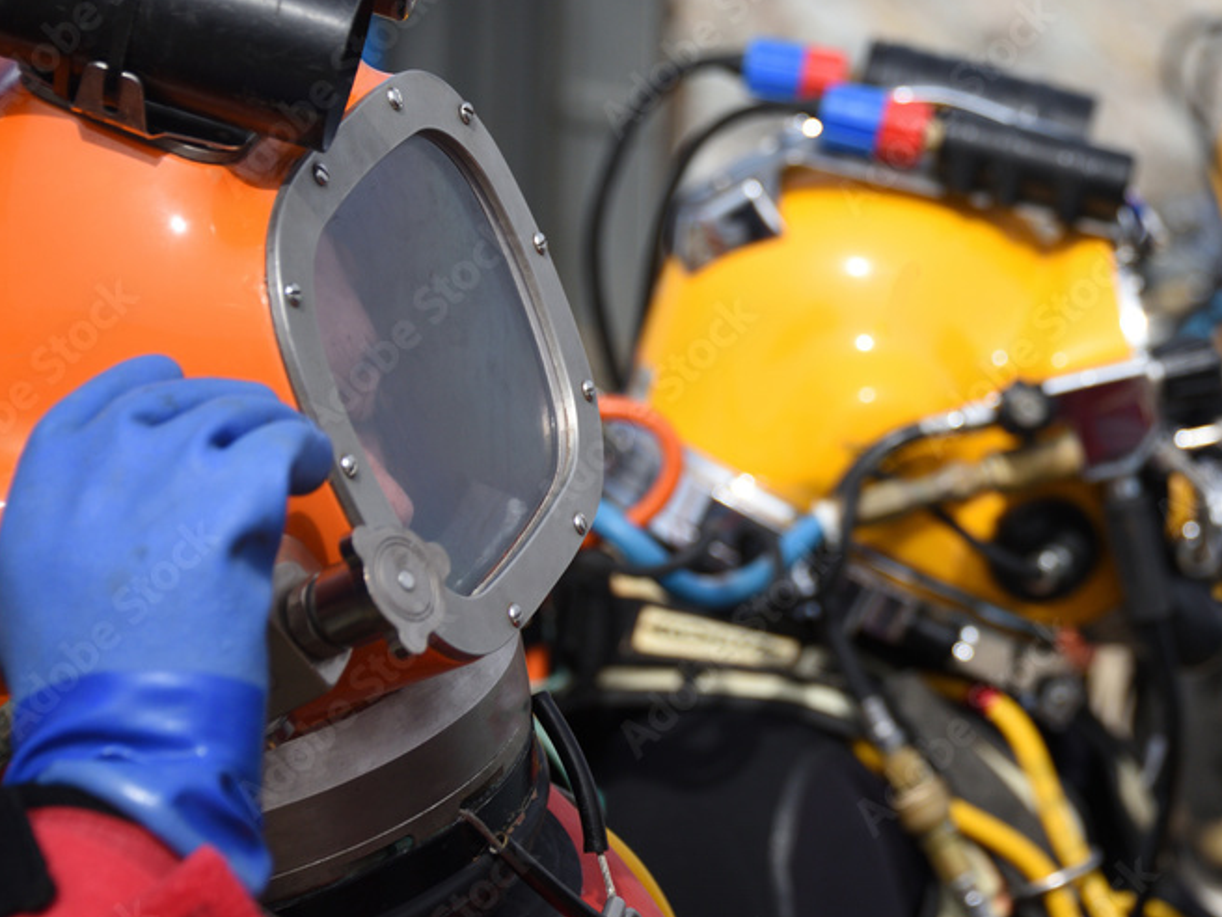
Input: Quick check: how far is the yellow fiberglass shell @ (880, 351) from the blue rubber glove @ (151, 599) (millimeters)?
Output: 564 millimetres
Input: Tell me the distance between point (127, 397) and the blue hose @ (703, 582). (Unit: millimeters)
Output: 439 millimetres
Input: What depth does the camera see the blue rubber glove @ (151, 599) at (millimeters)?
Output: 777 millimetres
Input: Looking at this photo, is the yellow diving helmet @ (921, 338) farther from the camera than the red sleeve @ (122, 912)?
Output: yes
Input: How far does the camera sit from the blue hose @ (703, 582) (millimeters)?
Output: 1181 millimetres
